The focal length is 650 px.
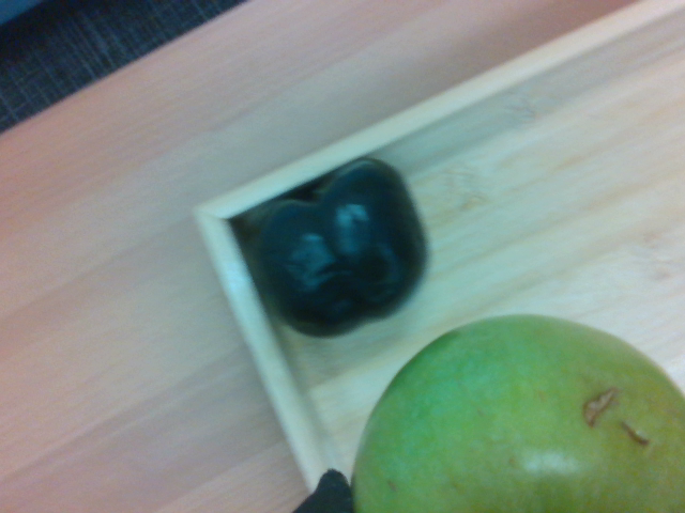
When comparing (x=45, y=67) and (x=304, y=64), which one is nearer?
(x=304, y=64)

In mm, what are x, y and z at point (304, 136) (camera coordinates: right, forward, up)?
(-16, 274, 52)

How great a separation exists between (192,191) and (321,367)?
9.2 centimetres

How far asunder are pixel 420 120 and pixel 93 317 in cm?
15.6

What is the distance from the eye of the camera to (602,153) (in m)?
0.252

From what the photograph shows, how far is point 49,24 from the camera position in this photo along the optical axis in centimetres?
93.0

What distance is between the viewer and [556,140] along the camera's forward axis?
0.252 metres

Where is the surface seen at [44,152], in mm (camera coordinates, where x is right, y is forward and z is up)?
(-123, 270, 44)

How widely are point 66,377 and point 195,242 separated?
7.7cm

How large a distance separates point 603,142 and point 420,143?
0.071 m

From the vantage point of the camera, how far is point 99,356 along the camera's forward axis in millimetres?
272

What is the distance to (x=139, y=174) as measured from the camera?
0.272 metres

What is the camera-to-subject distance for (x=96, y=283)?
0.892 feet

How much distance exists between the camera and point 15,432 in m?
0.271

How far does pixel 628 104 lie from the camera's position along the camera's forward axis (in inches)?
9.92

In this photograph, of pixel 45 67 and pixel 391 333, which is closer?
pixel 391 333

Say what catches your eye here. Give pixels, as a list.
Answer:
- small black fruit [337, 246]
- apple [524, 422]
